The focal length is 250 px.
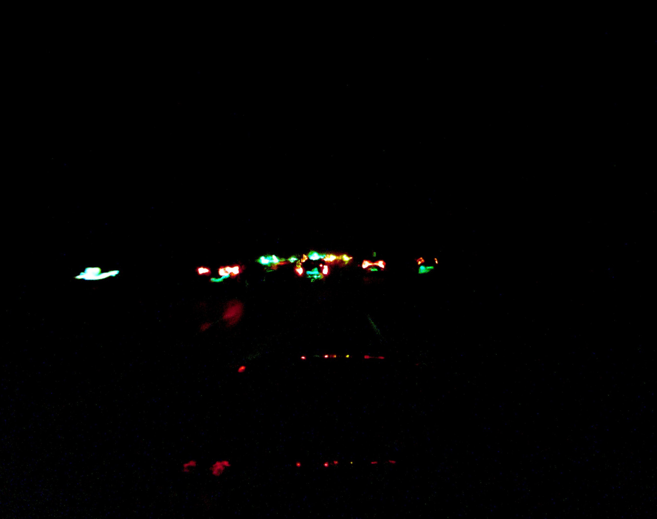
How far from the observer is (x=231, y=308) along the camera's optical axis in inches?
284

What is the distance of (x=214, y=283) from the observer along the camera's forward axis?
8629 millimetres

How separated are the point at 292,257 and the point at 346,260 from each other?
5682cm

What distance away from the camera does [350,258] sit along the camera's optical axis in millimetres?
68061

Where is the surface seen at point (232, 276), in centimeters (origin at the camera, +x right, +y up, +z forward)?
(-366, -64, 893)

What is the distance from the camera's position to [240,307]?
7.29m

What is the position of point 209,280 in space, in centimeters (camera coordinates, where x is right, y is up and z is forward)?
(-433, -79, 863)

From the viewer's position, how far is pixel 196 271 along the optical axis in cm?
861

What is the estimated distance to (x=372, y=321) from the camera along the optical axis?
18.1 ft

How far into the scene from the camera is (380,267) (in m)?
17.5

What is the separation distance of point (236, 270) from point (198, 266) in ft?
4.15

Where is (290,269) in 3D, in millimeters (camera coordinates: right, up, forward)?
(-1988, -534, 11544)

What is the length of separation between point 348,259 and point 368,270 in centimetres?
5048

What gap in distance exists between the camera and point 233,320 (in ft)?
19.2

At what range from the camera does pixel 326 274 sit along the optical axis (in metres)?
11.6
